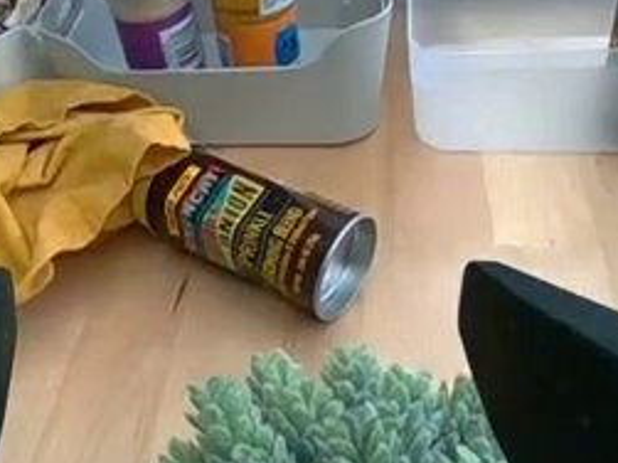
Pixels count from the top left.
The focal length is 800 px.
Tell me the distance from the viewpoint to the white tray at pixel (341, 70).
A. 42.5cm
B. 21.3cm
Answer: A. 42.5cm
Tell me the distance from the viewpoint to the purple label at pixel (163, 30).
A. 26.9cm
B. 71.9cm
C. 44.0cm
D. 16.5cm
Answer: C. 44.0cm
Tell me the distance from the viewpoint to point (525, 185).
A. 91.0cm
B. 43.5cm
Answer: B. 43.5cm
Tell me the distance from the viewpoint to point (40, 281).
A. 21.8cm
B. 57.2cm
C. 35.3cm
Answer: C. 35.3cm
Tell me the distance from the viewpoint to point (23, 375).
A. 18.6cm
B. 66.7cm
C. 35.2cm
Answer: C. 35.2cm
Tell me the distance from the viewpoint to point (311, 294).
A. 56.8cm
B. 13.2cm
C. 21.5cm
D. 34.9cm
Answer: D. 34.9cm
